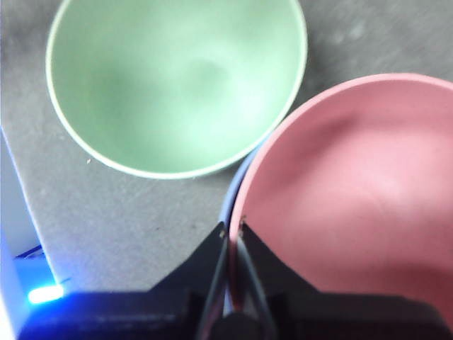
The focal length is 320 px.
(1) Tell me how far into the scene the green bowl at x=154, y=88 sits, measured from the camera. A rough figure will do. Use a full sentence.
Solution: The green bowl at x=154, y=88 appears at a camera distance of 25 cm.
